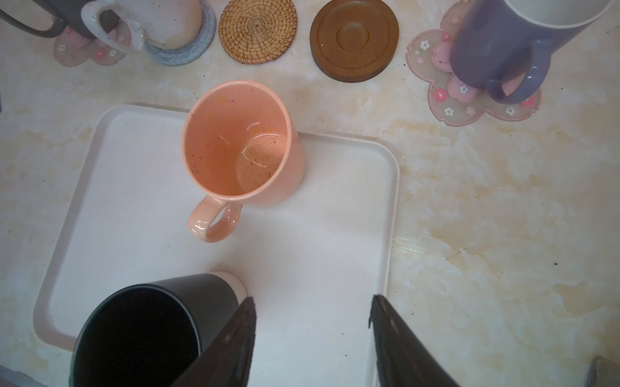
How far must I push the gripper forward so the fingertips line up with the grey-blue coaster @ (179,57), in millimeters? 280 mm
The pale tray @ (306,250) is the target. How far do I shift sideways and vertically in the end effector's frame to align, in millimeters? left 6 mm, down 77 mm
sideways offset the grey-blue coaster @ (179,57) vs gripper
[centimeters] left 18.5 cm
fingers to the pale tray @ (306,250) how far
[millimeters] 145 mm
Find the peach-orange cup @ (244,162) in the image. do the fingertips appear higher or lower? lower
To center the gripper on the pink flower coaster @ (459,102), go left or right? right
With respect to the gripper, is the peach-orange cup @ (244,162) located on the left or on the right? left
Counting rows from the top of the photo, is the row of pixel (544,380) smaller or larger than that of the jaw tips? larger
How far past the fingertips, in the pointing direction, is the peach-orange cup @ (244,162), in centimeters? 17.6 cm
